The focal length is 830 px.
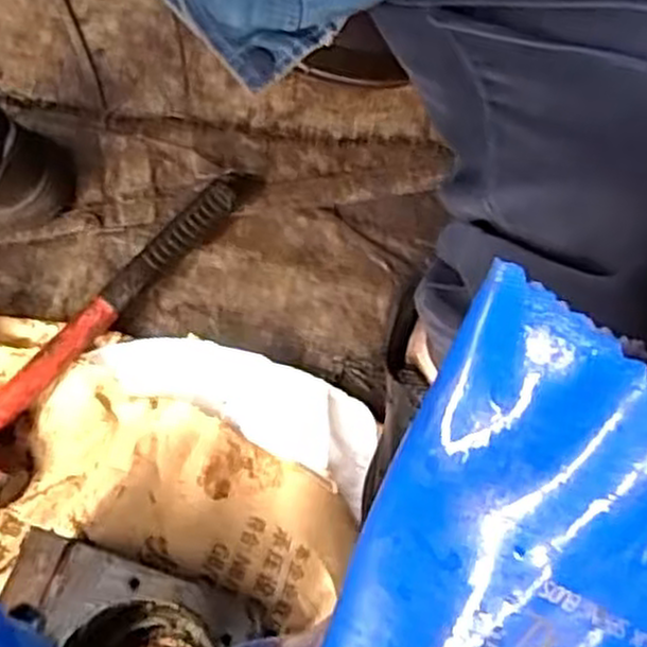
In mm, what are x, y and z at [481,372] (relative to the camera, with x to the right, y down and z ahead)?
(29, 9, 154)

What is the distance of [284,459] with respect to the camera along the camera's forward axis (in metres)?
0.659

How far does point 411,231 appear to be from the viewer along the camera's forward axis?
0.734 m

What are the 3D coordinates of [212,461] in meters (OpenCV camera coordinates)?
(-0.088, 0.109, 0.660)

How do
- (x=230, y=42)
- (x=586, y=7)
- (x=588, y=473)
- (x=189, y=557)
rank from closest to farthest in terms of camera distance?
(x=588, y=473) → (x=586, y=7) → (x=230, y=42) → (x=189, y=557)

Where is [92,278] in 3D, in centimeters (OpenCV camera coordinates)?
(-19.9, -3.9, 71.5)

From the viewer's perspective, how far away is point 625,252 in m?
0.243

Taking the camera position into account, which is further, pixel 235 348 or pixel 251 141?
pixel 251 141

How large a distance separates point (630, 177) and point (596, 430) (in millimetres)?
129

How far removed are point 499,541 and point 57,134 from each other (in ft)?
2.279

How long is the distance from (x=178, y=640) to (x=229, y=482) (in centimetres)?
12.1

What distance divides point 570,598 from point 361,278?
0.576m

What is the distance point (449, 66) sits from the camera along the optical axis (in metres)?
0.373

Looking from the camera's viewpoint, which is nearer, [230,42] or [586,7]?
[586,7]

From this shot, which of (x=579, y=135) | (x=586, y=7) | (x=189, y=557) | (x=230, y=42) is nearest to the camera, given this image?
(x=579, y=135)

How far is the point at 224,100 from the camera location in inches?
30.08

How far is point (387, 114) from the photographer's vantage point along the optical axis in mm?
759

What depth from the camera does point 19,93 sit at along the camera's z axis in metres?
0.766

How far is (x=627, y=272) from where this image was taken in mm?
241

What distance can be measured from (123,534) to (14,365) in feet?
0.537

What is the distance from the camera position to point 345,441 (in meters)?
0.677

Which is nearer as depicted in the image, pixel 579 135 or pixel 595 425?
pixel 595 425

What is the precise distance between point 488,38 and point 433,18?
4.8cm
